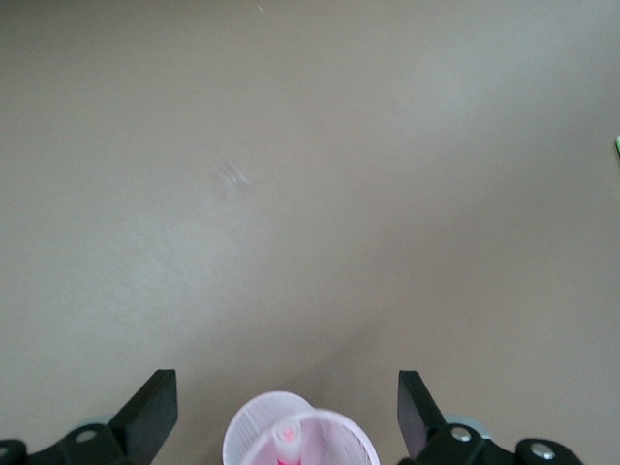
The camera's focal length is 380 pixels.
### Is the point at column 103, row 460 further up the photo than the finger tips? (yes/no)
No.

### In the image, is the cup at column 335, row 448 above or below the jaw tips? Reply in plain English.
In the image, the cup at column 335, row 448 is below the jaw tips.

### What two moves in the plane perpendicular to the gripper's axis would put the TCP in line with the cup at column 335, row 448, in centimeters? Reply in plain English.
In the gripper's own frame, pointing the fingers straight at the cup at column 335, row 448 calls for a shift of 2.5 centimeters right and 7.9 centimeters down.

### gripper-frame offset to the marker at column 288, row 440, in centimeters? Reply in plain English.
Measured from the fingertips in the gripper's frame, the marker at column 288, row 440 lies 0.6 centimeters left, 7.4 centimeters down and 6.7 centimeters forward.

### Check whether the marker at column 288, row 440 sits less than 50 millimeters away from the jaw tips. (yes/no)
no

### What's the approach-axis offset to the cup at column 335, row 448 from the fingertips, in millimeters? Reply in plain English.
Counting only the direction the gripper points, the cup at column 335, row 448 is ahead of the jaw tips by 67 millimeters.

